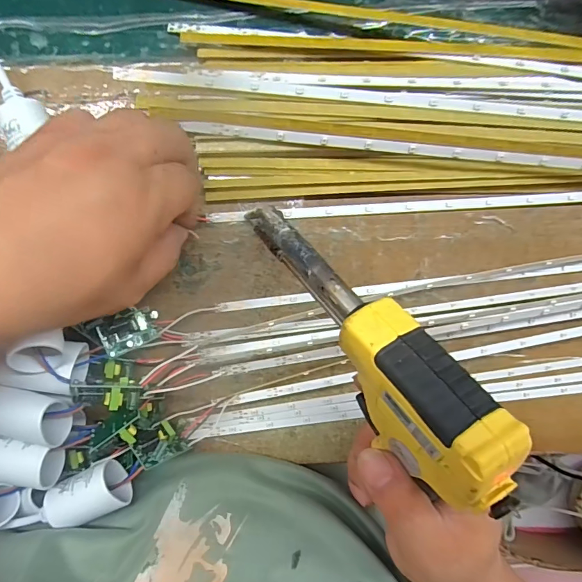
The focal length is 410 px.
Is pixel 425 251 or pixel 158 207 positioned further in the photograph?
pixel 425 251

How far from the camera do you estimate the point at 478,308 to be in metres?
0.276

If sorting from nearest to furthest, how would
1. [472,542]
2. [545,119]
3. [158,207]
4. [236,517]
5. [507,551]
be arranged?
[158,207] → [472,542] → [236,517] → [545,119] → [507,551]

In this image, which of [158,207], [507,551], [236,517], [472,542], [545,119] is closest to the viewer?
[158,207]

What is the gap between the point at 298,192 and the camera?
0.876 feet

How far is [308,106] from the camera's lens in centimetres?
24.8

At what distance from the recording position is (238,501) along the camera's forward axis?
0.814 ft

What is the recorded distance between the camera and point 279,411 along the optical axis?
27.8 cm

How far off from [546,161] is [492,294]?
3.22 inches

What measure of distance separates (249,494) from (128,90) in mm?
261

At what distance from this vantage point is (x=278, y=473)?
0.275m

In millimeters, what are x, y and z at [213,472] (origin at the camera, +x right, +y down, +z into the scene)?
(-52, 121, 260)

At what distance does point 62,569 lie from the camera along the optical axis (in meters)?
0.189

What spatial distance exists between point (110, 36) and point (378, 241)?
205 millimetres

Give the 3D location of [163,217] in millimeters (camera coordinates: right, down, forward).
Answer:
(-59, -33, 189)

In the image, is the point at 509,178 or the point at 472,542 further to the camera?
the point at 509,178

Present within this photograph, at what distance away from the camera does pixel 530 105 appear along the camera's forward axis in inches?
10.36

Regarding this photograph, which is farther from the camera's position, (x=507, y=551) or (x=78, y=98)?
(x=507, y=551)

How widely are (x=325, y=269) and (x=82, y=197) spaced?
11.5 cm

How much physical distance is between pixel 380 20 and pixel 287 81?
7.5 cm

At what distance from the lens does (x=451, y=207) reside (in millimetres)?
280

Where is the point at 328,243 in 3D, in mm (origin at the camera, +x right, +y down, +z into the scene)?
(23, -30, 277)
